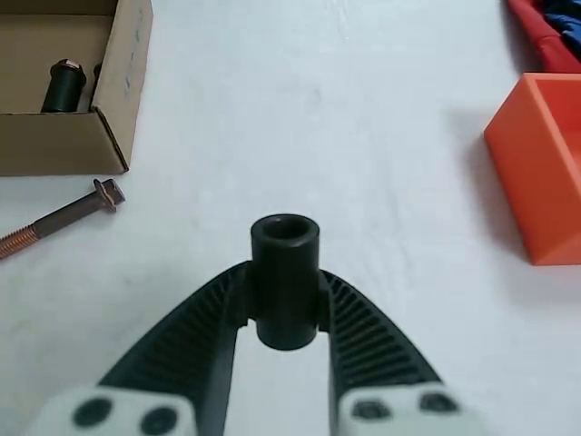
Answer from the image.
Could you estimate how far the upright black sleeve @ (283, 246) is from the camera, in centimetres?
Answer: Roughly 11.8 centimetres
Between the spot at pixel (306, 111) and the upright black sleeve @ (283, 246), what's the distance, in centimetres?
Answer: Roughly 18.5 centimetres
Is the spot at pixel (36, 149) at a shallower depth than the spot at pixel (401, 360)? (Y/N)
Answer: N
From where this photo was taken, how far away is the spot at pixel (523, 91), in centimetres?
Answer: Roughly 24.4 centimetres
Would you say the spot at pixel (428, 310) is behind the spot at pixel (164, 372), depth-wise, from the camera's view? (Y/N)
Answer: Y
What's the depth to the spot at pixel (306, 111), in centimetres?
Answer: Roughly 28.4 centimetres
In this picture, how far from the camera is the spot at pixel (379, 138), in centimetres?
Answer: Roughly 27.6 centimetres
